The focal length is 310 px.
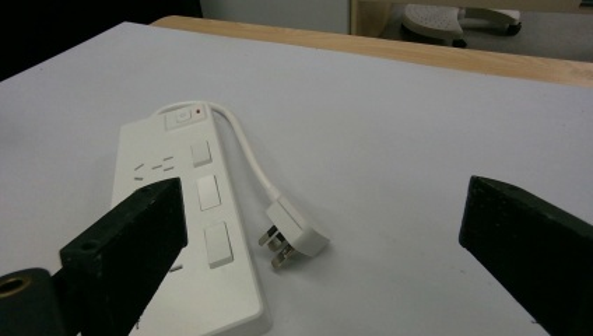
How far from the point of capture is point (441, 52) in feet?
1.30

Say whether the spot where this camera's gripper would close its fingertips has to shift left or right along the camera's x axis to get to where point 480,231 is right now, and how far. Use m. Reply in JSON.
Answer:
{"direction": "right", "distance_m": 0.043}

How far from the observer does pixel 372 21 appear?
5.078 ft

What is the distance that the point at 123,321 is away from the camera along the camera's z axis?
0.06 meters

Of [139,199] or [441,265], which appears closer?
[139,199]

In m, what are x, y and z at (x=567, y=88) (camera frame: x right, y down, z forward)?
(0.260, -0.076, 0.290)

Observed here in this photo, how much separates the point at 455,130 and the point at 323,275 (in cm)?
17.5

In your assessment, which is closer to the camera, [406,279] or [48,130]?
[406,279]

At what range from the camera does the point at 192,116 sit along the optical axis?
0.28 m

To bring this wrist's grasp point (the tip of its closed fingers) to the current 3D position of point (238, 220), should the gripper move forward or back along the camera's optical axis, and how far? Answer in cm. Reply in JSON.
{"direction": "forward", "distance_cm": 8.1}

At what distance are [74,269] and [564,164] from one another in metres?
0.30

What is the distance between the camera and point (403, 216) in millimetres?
210

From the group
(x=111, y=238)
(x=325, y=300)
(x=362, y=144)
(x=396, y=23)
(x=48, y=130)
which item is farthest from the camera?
(x=396, y=23)

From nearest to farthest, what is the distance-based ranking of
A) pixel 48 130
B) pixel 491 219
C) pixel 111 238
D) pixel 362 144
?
pixel 111 238 → pixel 491 219 → pixel 362 144 → pixel 48 130

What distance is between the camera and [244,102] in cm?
33.0

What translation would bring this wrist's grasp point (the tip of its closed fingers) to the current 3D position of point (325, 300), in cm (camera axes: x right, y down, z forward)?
(0.8, 7.1, 6.4)

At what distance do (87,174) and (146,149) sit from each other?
2.85 inches

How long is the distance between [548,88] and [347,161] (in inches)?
8.59

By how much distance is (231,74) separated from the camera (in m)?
0.38

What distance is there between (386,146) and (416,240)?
9.1 cm

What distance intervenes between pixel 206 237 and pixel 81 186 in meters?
0.16

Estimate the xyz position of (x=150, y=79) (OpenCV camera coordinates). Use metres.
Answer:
(-0.189, -0.115, 0.393)

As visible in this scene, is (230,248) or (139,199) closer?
(139,199)

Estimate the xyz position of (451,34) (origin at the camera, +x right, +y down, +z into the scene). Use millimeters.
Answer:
(758, -652, 1477)

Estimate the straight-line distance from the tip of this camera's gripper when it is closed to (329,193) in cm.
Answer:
12.1

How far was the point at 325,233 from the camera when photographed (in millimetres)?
197

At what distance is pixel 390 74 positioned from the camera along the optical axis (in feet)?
1.11
